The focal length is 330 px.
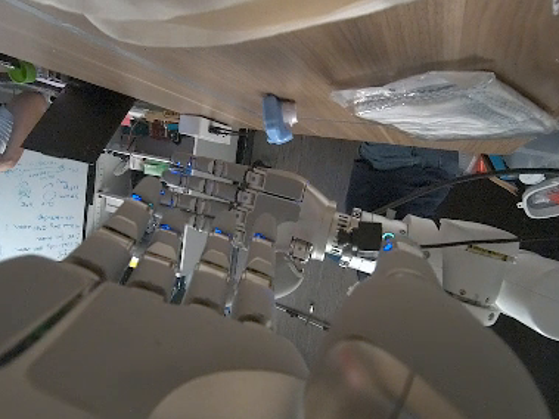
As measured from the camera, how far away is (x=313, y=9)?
0.404 ft

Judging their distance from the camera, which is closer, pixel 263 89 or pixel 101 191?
pixel 263 89

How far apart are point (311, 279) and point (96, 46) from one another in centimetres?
148.7

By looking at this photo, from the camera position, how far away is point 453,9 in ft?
0.65

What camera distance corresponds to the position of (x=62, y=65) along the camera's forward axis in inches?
19.86

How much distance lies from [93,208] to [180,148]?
585 mm

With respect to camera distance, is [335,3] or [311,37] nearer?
[335,3]

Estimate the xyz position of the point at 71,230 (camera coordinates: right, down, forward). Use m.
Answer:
(-1.111, 0.107, 1.685)

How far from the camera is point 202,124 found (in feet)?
2.47

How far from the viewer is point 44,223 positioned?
157.1 cm

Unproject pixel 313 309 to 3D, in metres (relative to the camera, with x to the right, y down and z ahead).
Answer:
(0.174, 0.488, 1.708)

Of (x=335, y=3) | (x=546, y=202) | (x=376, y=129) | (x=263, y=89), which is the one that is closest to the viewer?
(x=335, y=3)

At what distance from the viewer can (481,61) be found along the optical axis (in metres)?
0.25

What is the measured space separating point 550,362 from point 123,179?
2.23m

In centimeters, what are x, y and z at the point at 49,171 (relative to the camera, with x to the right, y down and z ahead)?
(-112.2, -16.7, 154.7)

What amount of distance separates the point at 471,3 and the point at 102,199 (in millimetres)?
1956

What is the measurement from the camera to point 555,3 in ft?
0.58

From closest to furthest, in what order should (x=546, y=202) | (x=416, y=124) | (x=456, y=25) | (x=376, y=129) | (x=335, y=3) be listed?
(x=335, y=3) < (x=456, y=25) < (x=416, y=124) < (x=376, y=129) < (x=546, y=202)

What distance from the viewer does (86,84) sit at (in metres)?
0.75

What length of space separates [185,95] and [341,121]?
266mm

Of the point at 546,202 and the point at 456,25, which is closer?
the point at 456,25

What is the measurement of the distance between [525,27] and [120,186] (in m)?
2.00

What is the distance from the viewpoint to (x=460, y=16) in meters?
0.20
